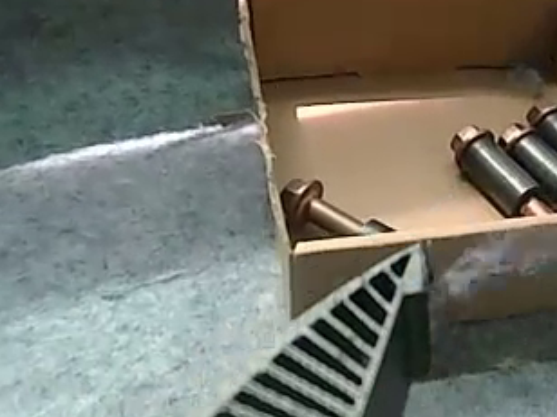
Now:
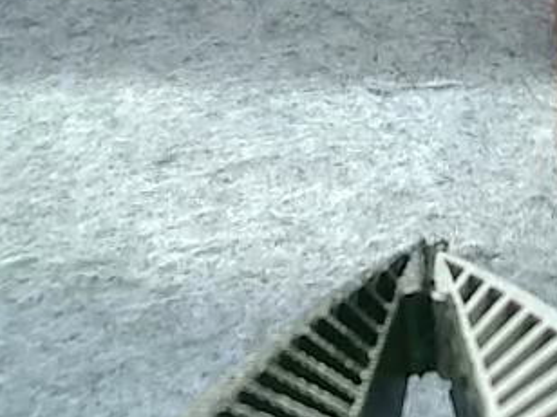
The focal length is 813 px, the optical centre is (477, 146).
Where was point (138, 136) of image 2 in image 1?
out of view
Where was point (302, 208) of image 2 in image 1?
out of view
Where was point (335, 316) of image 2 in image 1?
on the gripper
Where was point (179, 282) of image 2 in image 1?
out of view
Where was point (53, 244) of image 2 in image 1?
out of view
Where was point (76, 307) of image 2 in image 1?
out of view
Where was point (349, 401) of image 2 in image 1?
on the gripper
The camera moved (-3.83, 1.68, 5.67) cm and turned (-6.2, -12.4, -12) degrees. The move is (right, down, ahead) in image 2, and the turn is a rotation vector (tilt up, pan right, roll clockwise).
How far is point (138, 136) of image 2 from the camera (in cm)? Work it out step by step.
In image 1: out of view, so can't triangulate
Estimated depth ≈ 23.1 cm
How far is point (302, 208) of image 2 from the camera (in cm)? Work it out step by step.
In image 1: out of view, so can't triangulate
Estimated depth ≈ 22.4 cm
